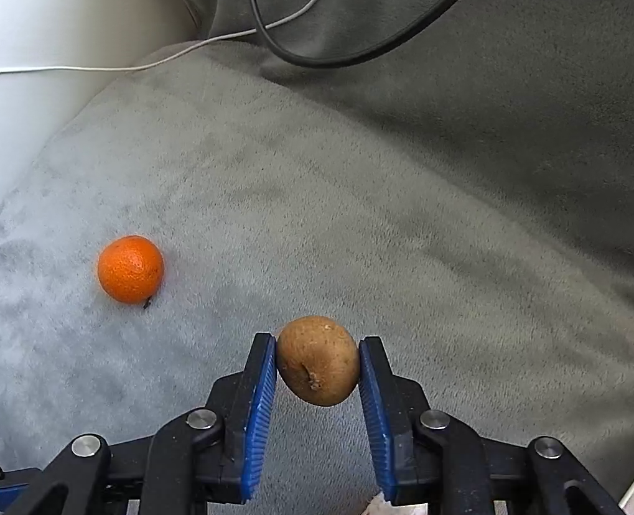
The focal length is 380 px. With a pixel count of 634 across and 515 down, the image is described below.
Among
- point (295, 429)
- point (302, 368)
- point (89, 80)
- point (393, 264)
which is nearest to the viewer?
point (302, 368)

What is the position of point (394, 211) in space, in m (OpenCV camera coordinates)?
(0.038, -0.023, 0.188)

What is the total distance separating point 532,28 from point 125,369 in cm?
25.2

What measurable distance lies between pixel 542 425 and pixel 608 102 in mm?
140

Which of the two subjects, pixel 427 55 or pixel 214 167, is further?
pixel 214 167

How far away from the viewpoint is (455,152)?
0.209m

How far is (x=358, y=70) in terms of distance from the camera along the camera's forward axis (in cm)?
22.7

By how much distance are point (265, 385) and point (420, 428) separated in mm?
41

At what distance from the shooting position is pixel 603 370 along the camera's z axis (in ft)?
0.449

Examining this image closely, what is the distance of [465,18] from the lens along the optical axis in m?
0.139

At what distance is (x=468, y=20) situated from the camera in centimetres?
13.9

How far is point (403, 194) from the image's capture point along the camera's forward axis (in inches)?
7.50

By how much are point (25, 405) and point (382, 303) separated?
0.226m

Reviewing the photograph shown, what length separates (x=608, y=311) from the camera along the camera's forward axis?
0.147 m

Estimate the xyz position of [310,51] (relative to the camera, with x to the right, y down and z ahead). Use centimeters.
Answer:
(-0.4, -14.2, 23.7)

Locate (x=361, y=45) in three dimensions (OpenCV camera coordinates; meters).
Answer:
(0.028, -0.129, 0.207)

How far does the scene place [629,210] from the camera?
5.55 inches

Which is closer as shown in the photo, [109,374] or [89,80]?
[109,374]

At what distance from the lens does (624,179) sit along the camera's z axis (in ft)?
0.436

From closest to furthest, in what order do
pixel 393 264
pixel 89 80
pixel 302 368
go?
pixel 302 368 < pixel 393 264 < pixel 89 80

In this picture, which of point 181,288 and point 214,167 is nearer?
point 181,288

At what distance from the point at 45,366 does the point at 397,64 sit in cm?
28.0

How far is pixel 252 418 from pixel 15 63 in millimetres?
326
